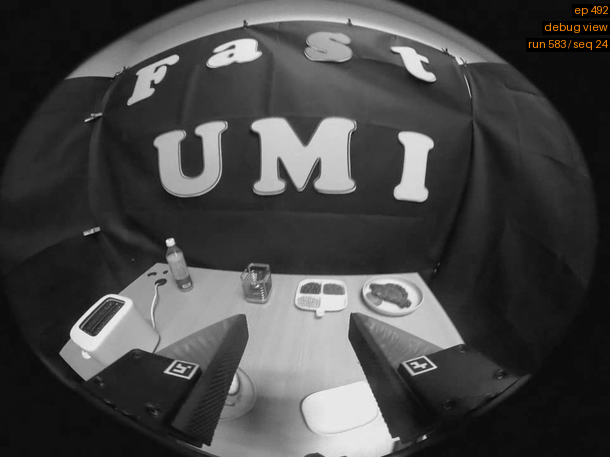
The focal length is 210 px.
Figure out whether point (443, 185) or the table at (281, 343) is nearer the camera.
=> the table at (281, 343)
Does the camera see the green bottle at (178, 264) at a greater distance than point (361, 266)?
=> no
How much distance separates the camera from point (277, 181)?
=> roughly 68.7 centimetres
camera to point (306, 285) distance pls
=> roughly 64.6 centimetres
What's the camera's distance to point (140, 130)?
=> roughly 58.1 centimetres
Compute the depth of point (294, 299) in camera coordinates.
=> roughly 59.7 centimetres
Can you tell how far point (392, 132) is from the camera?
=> roughly 63.2 centimetres
